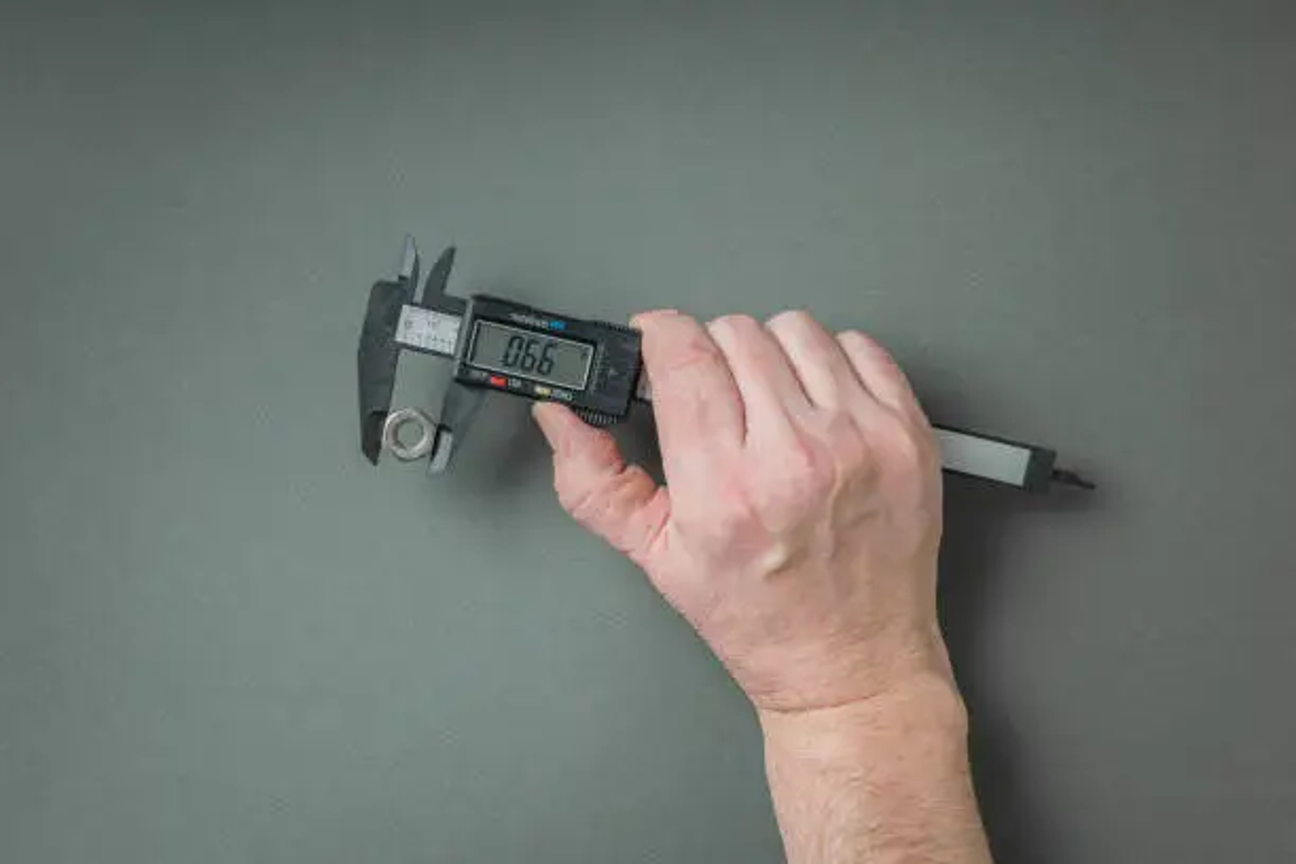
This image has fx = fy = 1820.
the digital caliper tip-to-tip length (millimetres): 243
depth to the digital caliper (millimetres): 601
